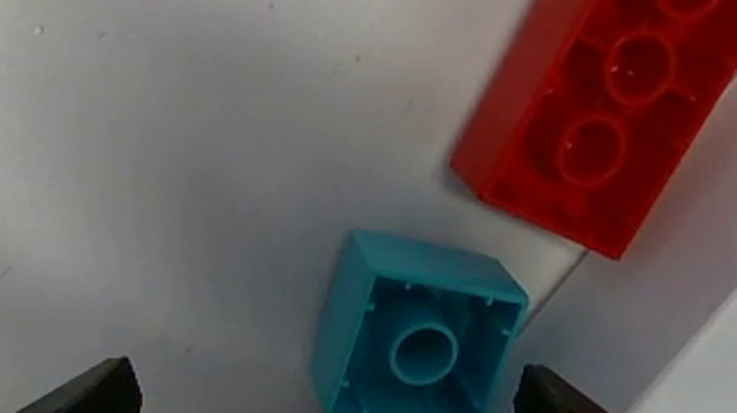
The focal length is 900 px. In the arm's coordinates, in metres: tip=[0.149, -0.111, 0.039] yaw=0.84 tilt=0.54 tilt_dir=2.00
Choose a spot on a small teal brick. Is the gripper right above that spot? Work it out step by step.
Small teal brick: pixel (423, 317)
Spot straight below the gripper: (291, 301)
Offset right in the image ≈ 0.021 m
Offset up in the image ≈ 0.003 m
Image right, in the arm's axes = (cos(yaw), sin(yaw)) = (cos(0.84), sin(0.84)) = (0.667, 0.745)
Image up, in the arm's axes = (-sin(yaw), cos(yaw)) = (-0.745, 0.667)
Move = offset right * image right + offset up * image up = 0.021 * (0.667, 0.745) + 0.003 * (-0.745, 0.667) = (0.012, 0.018) m
Target = tip + move = (0.149, -0.111) + (0.012, 0.018) = (0.161, -0.093) m
Distance to move = sqrt(0.012^2 + 0.018^2) = 0.022 m
Lined up (within 0.02 m)? 0.022 >= 0.02, so no
